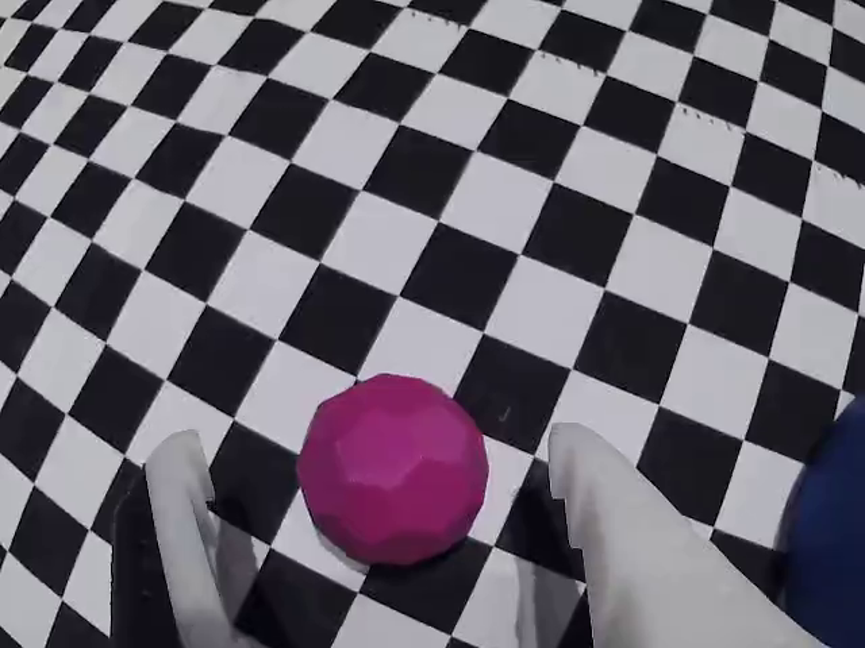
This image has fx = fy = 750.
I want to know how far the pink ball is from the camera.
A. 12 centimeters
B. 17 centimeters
A. 12 centimeters
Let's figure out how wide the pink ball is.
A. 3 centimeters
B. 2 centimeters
A. 3 centimeters
